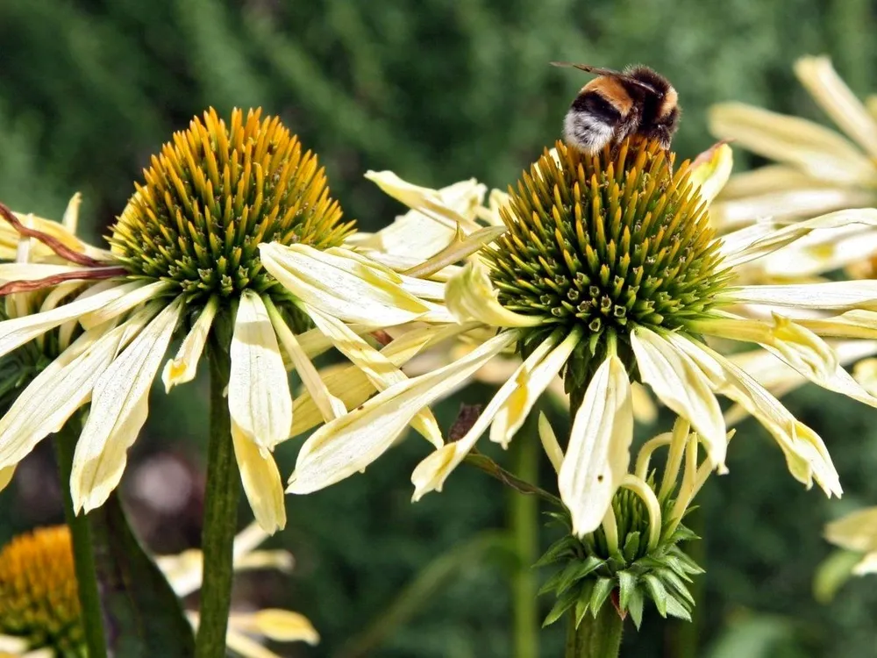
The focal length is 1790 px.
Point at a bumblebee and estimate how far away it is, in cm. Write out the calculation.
Location: (621, 108)
Opposite edges: (566, 117), (678, 101)
Apparent span = √((678 - 566)² + (117 - 101)²) = 113 px
Physical span ≈ 1.6 cm
Depth = focal length × physical span / apparent span = 1790 × 1.6 / 113 = 25.3 cm
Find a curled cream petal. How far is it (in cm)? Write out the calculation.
Location: (381, 421)
Opposite edges: (287, 489), (515, 332)
Apparent span = √((515 - 287)² + (489 - 332)²) = 277 px
Physical span ≈ 3.4 cm
Depth = focal length × physical span / apparent span = 1790 × 3.4 / 277 = 22.0 cm
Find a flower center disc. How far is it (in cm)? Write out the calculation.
Location: (225, 205)
Opposite edges: (113, 251), (320, 168)
Apparent span = √((320 - 113)² + (251 - 168)²) = 223 px
Physical span ≈ 3.2 cm
Depth = focal length × physical span / apparent span = 1790 × 3.2 / 223 = 25.7 cm
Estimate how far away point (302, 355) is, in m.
0.232
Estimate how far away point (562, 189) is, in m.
0.253
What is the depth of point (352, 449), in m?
0.216
